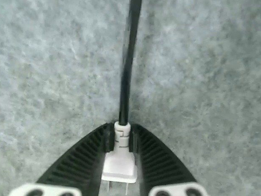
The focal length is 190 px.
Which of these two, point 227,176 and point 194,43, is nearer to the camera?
point 194,43

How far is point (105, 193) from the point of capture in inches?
5.48

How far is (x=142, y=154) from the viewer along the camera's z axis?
0.319ft

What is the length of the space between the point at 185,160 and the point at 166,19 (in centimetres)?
9.2

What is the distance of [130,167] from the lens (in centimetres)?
12.0

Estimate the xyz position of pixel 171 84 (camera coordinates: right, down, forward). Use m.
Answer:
(0.024, -0.008, 0.111)

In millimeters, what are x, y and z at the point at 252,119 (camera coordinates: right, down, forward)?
(78, 14, 122)

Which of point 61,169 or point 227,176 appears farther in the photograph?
point 227,176

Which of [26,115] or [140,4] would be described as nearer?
[140,4]

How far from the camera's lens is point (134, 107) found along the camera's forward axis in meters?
0.116

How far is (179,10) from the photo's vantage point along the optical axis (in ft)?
0.319

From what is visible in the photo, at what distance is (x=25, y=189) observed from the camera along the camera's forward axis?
0.072m

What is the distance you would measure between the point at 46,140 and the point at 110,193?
60 mm

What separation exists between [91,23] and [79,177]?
0.242ft

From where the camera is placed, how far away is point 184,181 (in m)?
0.080

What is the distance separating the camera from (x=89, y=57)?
104 mm

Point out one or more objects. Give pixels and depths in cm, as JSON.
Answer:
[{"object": "white two-prong plug", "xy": [120, 159], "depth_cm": 11.9}]
